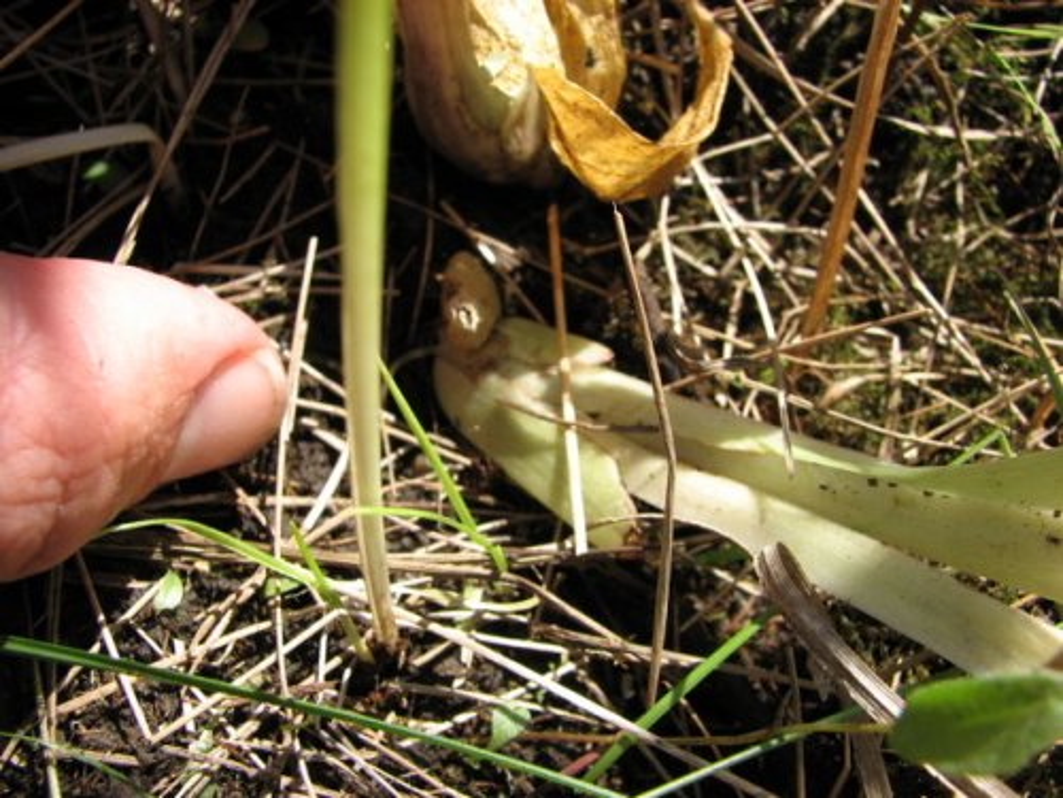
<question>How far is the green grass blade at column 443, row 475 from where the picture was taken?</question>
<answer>Approx. 161 mm</answer>
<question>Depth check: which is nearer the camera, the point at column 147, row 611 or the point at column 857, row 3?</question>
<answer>The point at column 147, row 611</answer>
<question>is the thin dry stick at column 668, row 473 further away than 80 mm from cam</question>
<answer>Yes</answer>
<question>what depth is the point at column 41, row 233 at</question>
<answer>Approx. 186 mm</answer>
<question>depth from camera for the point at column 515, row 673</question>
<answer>Approx. 170 mm</answer>
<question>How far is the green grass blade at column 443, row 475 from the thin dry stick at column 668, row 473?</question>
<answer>Approx. 21 mm</answer>
